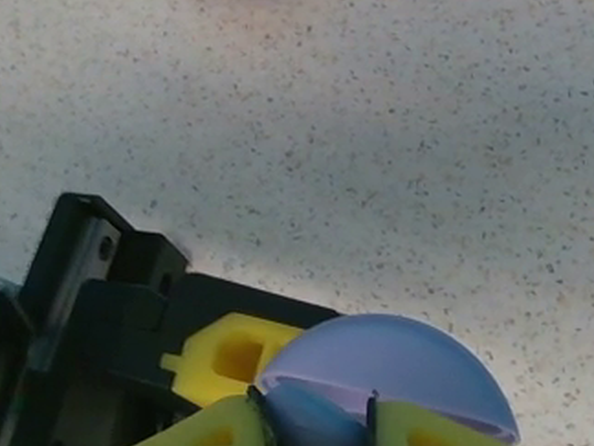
From the lens, the spot at <77, 22> is about 0.491 meters away.
The spot at <109, 131> appears at a camera distance of 0.452 meters.
Between the spot at <508, 331> and the spot at <228, 333>, the object deeper in the scene is the spot at <508, 331>.
The spot at <10, 52> lies at roughly 0.499 meters from the camera.
The real-world distance between the spot at <10, 52> and the spot at <508, 331> is approximately 0.380 meters.
The z-distance from the camera to the spot at <417, 164> is 0.387 meters.
